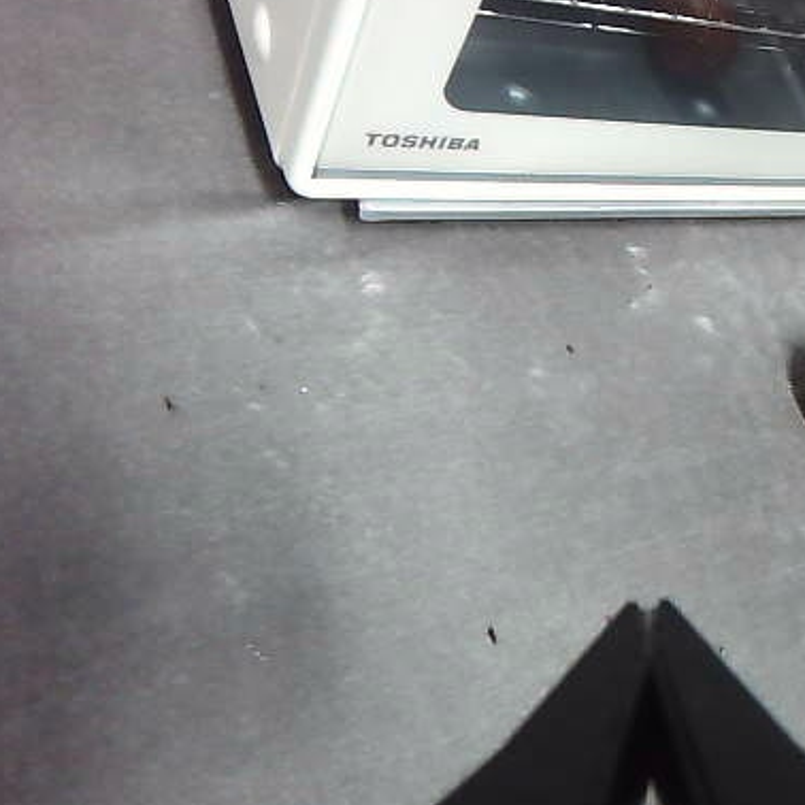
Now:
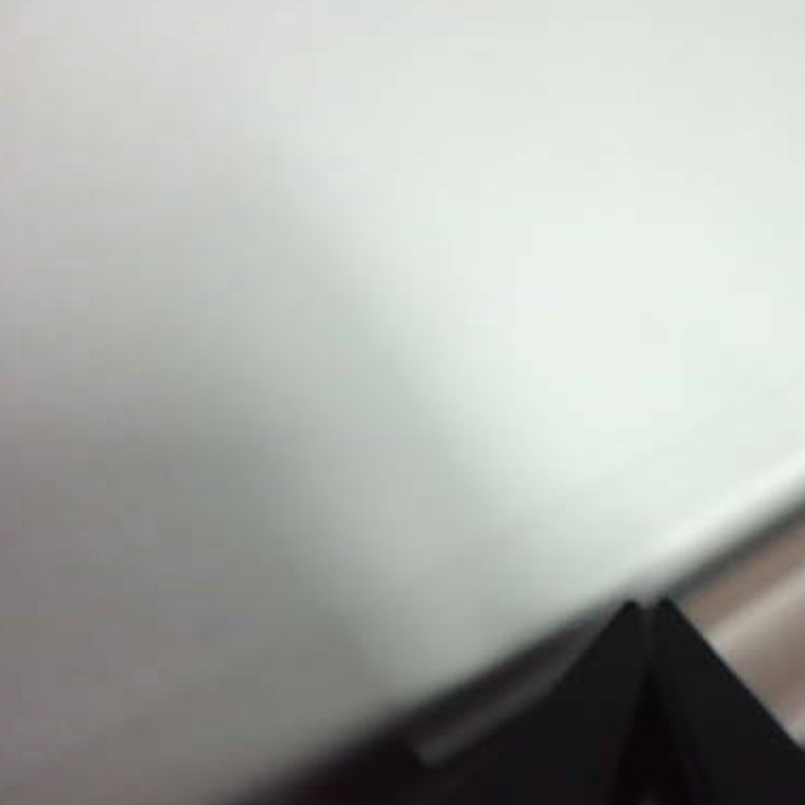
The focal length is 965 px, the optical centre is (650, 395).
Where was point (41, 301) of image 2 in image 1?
out of view
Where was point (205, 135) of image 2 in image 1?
out of view
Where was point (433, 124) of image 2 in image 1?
out of view
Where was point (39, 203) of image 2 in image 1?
out of view
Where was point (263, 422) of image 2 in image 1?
out of view
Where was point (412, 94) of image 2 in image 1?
out of view
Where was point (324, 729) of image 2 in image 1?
out of view
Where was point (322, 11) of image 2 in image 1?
out of view
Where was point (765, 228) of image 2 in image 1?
out of view
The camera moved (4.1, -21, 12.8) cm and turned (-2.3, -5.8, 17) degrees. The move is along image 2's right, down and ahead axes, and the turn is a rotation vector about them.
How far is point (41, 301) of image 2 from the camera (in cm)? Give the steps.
In image 1: out of view, so can't triangulate
Depth ≈ 13.1 cm
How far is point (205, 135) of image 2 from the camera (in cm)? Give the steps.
In image 1: out of view, so can't triangulate
Depth ≈ 15.0 cm
